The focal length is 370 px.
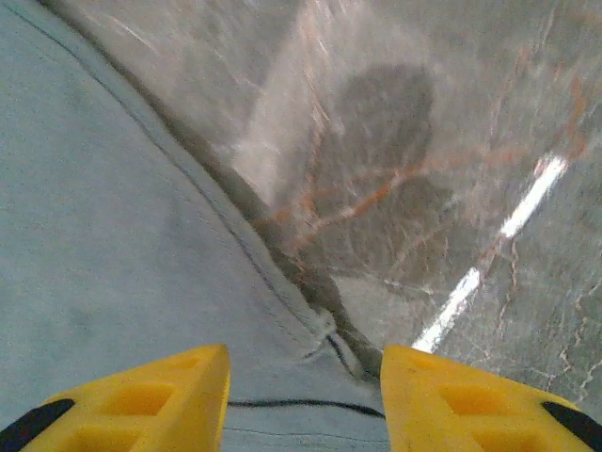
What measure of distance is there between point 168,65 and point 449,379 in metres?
0.114

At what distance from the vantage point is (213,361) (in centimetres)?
8.1

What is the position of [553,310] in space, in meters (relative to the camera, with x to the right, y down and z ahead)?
(0.078, 0.027, 0.114)

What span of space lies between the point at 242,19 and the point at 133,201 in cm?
7.1

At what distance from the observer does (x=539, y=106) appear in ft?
0.323

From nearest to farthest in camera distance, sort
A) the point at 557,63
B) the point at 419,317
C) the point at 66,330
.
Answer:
the point at 557,63 < the point at 419,317 < the point at 66,330

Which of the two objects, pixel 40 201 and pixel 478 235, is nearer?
pixel 478 235

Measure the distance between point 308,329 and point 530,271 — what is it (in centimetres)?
7.4

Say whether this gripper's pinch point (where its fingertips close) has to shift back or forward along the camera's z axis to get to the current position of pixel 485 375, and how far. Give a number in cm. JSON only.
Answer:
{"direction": "back", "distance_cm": 2.0}

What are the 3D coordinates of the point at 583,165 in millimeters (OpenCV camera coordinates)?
(77, -16, 100)

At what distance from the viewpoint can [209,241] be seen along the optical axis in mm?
129

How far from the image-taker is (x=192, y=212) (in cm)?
12.6

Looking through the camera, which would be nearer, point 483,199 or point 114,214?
point 483,199

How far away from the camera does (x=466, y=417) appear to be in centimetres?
6.0

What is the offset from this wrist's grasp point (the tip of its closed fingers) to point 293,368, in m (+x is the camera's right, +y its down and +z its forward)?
(-0.005, 0.020, 0.045)

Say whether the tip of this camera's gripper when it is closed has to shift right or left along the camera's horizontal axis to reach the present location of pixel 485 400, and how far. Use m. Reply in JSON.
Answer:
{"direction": "right", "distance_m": 0.035}

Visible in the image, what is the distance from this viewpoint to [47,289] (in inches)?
5.85

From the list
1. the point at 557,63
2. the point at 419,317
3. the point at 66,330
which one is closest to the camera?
the point at 557,63

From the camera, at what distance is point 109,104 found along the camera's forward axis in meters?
0.121

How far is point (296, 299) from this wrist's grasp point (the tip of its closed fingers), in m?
0.037

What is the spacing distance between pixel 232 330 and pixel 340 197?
66mm

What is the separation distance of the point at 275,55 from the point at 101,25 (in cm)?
5.7

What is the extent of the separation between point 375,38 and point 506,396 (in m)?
0.091

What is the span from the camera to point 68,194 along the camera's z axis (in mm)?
134

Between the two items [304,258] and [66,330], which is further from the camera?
[66,330]

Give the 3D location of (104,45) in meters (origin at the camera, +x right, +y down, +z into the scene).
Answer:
(-0.063, -0.056, 0.116)

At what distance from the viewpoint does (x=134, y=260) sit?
0.137m
